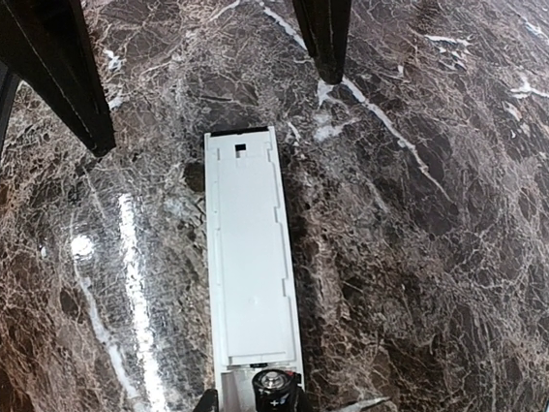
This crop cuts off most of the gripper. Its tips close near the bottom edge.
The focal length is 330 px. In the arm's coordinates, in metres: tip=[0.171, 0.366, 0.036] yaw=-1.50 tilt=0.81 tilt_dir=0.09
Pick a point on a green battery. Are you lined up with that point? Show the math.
Green battery: pixel (272, 383)
Spot straight below the gripper: (252, 402)
Error right in the image ≈ 0.006 m
Error up in the image ≈ 0.008 m
Image right, in the arm's axes = (cos(yaw), sin(yaw)) = (cos(-1.50), sin(-1.50)) = (0.071, -0.997)
Image up, in the arm's axes = (-sin(yaw), cos(yaw)) = (0.997, 0.071)
Move = error right × image right + error up × image up = 0.006 × (0.071, -0.997) + 0.008 × (0.997, 0.071) = (0.008, -0.005) m
Target = tip + move = (0.171, 0.366) + (0.008, -0.005) = (0.179, 0.361) m
Length of the move = √(0.008² + (-0.005)²) = 0.009 m
Lined up (within 0.02 m)? 0.009 < 0.02, so yes
